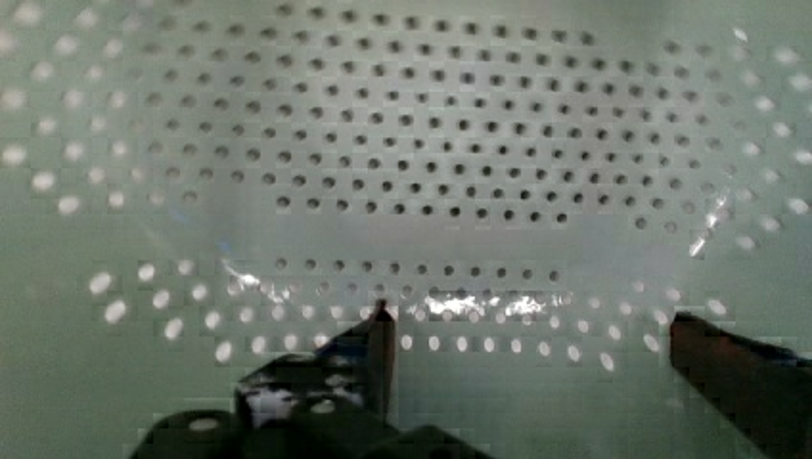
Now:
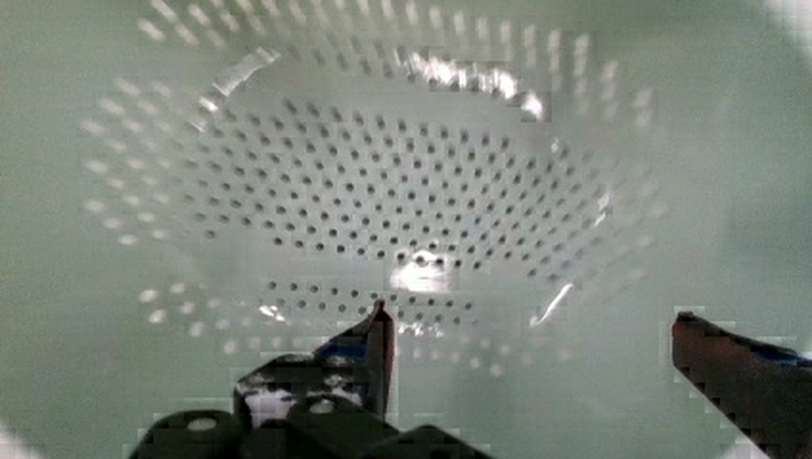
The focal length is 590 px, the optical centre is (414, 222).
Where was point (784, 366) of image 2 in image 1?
on the gripper
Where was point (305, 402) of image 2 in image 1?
on the gripper
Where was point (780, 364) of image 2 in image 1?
on the gripper
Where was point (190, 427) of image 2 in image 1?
on the gripper
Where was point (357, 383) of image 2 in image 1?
on the gripper
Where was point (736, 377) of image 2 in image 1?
on the gripper
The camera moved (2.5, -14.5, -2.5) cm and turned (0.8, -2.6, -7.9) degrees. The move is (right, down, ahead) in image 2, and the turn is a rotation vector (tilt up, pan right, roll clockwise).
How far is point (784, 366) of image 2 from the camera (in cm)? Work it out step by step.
Match in image 1: it moves with the camera, so can't triangulate
Estimated depth ≈ 12.5 cm
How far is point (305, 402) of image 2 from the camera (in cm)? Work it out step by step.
Match in image 1: it moves with the camera, so can't triangulate
Estimated depth ≈ 10.5 cm
